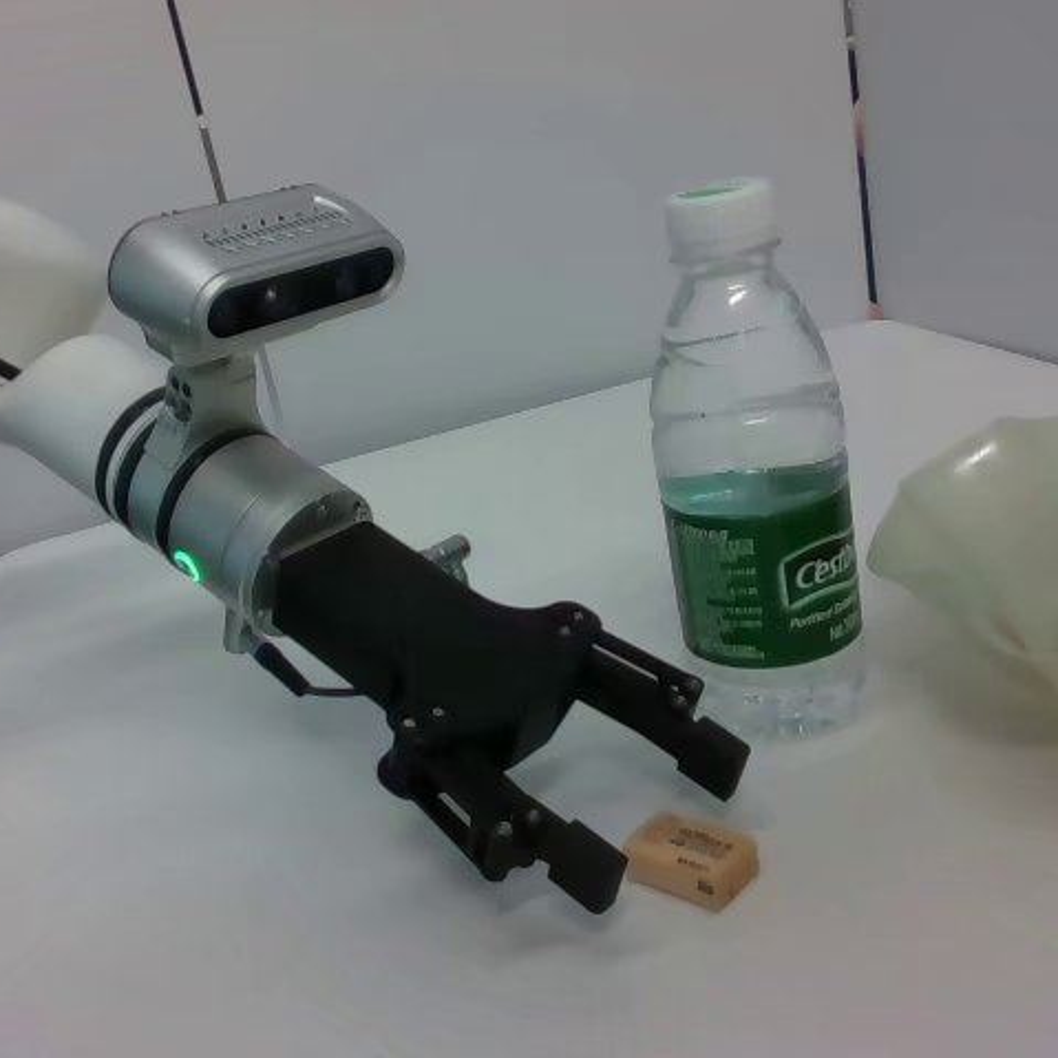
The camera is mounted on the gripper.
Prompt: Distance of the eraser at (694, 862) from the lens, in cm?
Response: 37.5 centimeters

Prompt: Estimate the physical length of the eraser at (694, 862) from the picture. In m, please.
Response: 0.036 meters

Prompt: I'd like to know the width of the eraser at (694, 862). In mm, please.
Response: 23 millimeters

